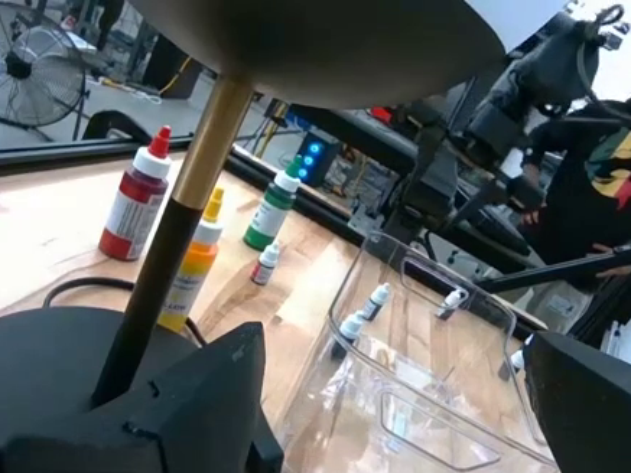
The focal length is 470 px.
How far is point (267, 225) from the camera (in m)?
0.58
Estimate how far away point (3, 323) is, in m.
0.25
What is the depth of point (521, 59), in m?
0.47
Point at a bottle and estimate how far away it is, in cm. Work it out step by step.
Position in the image: (143, 185)
Opposite edges: (116, 259), (165, 126)
Size in pixels = sqrt((165 - 116)^2 + (259 - 126)^2) = 142 px
True size: about 12.6 cm
Distance = focal length * true size / size in pixels = 470 * 12.6 / 142 = 41.7 cm
